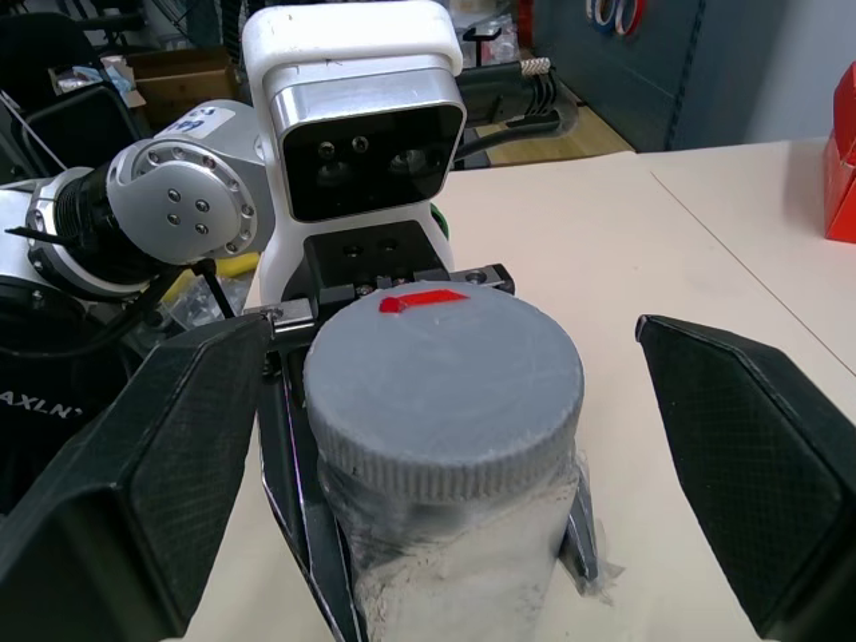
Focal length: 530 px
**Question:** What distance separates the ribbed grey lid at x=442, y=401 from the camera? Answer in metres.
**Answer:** Somewhere near 0.079 m.

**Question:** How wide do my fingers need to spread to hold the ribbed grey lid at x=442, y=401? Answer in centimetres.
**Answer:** I'd say 4.3 cm.

